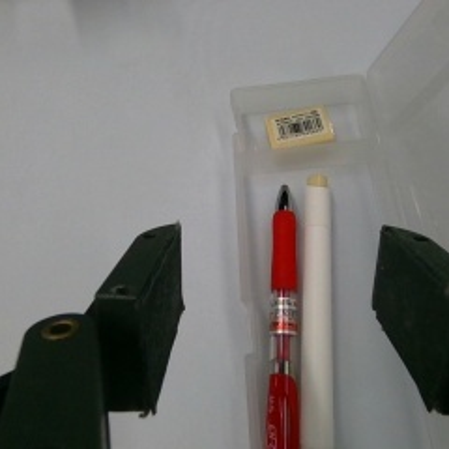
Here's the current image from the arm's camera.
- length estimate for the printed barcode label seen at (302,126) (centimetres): 3
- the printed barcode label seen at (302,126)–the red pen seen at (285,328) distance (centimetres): 10
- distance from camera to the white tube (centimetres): 17
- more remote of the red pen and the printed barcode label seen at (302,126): printed barcode label
